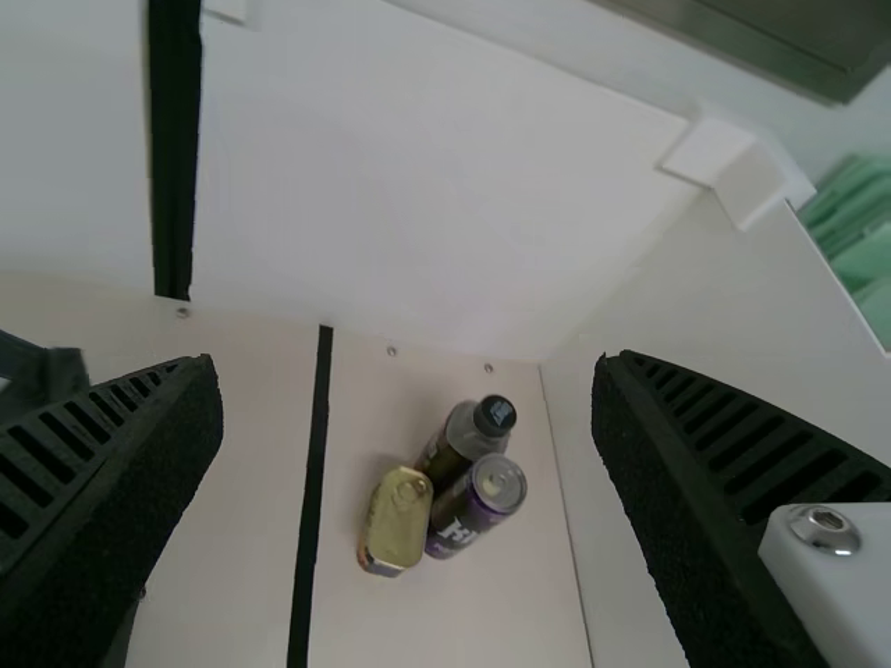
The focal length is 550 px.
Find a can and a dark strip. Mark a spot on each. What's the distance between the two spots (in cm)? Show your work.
Can: pixel (487, 494), depth ≈ 48.2 cm
Dark strip: pixel (174, 35), depth ≈ 41.0 cm
Offset across the image ≈ 44.0 cm
Depth offset = 48.2 - 41.0 = 7.2 cm
Distance = √(offset across the image² + depth offset²) = √(44.0² + 7.2²) = 44.6 cm
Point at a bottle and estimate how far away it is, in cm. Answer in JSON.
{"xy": [475, 432], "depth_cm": 52.8}
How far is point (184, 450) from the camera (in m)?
0.098
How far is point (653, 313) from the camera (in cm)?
60.6
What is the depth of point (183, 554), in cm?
49.6
